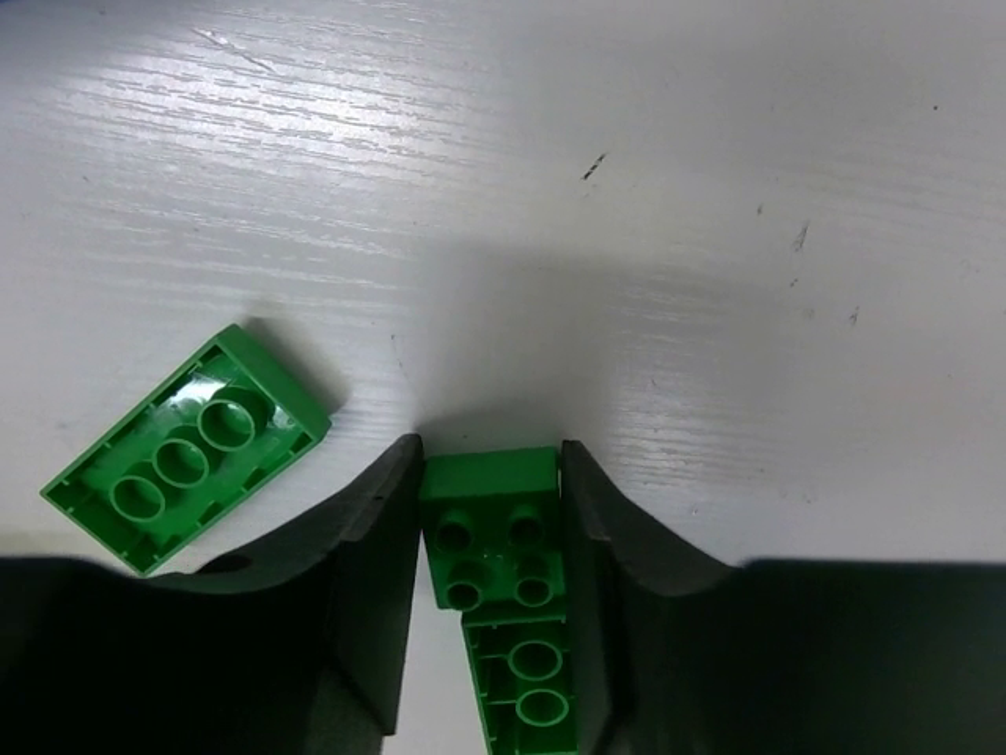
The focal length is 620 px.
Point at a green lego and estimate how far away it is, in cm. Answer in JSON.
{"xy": [228, 420], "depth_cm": 14.1}
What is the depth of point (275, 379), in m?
0.136
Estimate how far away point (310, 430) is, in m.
0.136
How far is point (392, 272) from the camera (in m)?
0.134
